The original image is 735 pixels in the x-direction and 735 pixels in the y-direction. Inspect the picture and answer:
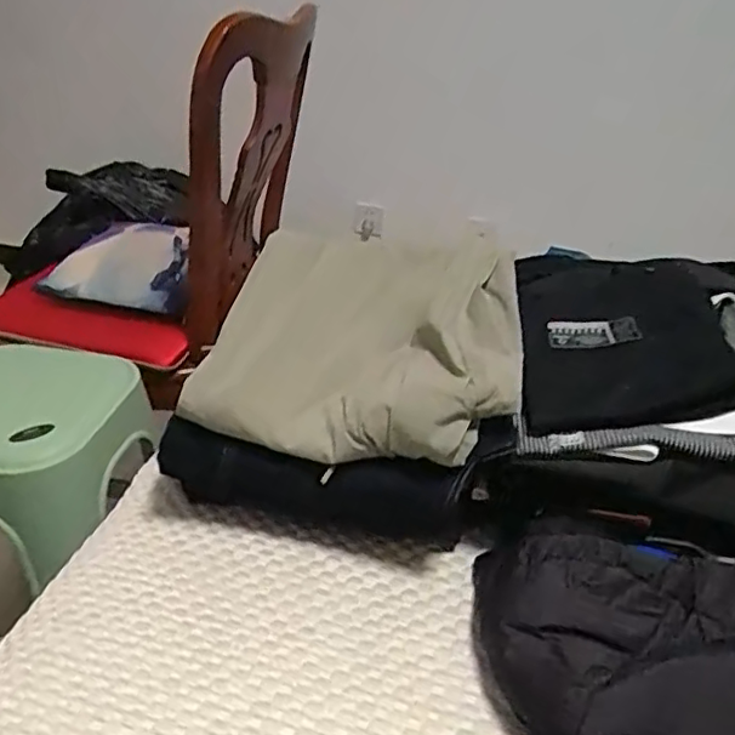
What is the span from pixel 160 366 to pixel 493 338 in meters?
0.63

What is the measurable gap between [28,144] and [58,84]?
216mm

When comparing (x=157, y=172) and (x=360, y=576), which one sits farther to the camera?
(x=157, y=172)

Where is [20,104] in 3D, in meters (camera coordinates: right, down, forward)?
(-0.888, -0.671, 1.705)

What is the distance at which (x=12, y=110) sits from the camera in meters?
1.73

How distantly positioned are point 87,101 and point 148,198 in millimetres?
260

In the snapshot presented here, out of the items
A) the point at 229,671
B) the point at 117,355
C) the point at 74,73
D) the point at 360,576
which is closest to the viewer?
the point at 229,671

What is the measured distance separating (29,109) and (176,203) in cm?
44.6

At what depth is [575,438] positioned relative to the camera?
0.61 meters

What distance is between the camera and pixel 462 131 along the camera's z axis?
3.442 feet

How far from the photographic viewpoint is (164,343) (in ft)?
3.56

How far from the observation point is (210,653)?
1.841 feet

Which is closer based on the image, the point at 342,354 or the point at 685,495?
the point at 685,495

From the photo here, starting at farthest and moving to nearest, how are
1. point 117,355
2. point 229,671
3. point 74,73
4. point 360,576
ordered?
point 74,73 > point 117,355 > point 360,576 > point 229,671

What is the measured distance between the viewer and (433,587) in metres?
0.63

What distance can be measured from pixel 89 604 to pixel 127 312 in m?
0.62

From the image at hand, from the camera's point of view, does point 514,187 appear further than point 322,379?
Yes

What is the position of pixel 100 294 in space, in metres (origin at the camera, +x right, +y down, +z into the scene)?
(-0.457, -0.125, 1.148)

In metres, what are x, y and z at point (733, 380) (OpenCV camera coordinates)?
(0.358, 0.012, 0.661)

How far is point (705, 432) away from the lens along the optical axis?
23.69 inches

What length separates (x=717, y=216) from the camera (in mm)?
989

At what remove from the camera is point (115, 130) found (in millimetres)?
1624

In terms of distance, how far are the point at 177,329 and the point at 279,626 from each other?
0.62m
